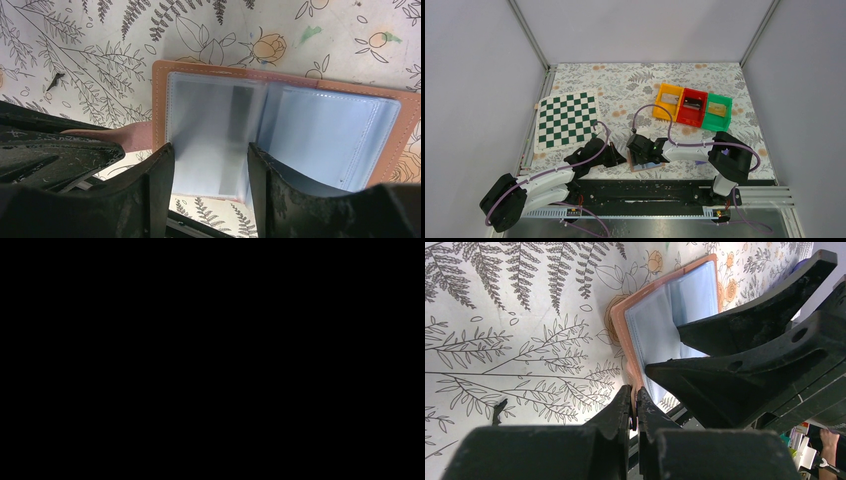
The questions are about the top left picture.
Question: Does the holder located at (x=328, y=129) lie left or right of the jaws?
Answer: Easy: right.

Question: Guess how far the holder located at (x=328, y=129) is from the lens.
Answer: About 13.1 cm from the camera.

